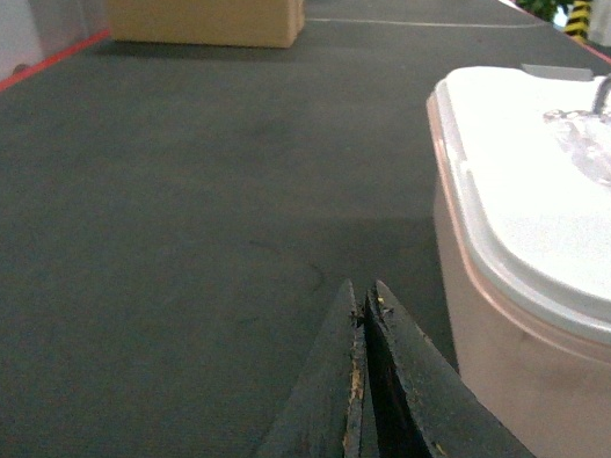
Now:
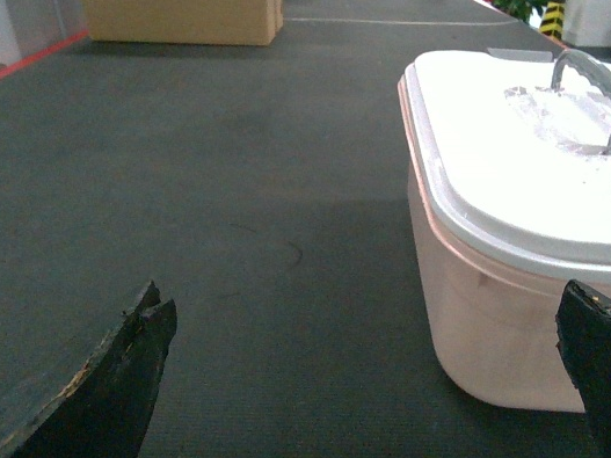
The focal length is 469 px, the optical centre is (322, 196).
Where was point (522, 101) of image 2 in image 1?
[562, 127]
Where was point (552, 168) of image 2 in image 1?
[600, 211]
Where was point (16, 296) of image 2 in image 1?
[32, 315]
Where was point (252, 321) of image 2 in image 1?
[271, 351]
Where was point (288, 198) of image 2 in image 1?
[308, 214]
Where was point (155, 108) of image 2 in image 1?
[175, 113]
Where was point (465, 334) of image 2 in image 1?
[499, 384]
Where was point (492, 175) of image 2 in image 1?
[535, 219]
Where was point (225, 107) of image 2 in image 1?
[245, 113]
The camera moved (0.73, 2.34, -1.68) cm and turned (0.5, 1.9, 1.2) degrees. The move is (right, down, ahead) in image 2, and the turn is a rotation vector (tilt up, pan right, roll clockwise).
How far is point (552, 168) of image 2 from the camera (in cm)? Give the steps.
In image 1: (600, 211)
Lens distortion: small
With the camera's turn undone = (600, 211) rotated by (-0.5, -1.9, -1.2) degrees = (580, 209)
Parallax in y = 209 - 168 = 41 px
Pixels from centre = 209 - 196 = 13 px
Depth = (focal length × move down - pixels from centre × move ahead) / parallax = (469 × 2.34 - 13 × (-1.68)) / 41 = (1097.46 - (-21.84)) / 41 = 1119.3 / 41 = 27.3 cm
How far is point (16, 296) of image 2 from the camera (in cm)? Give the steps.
In image 1: (32, 315)
Lens distortion: small
With the camera's turn undone = (32, 315) rotated by (-0.5, -1.9, -1.2) degrees = (12, 328)
Parallax in y = 328 - 296 = 32 px
Pixels from centre = 328 - 196 = 132 px
Depth = (focal length × move down - pixels from centre × move ahead) / parallax = (469 × 2.34 - 132 × (-1.68)) / 32 = (1097.46 - (-221.76)) / 32 = 1319.22 / 32 = 41.2 cm
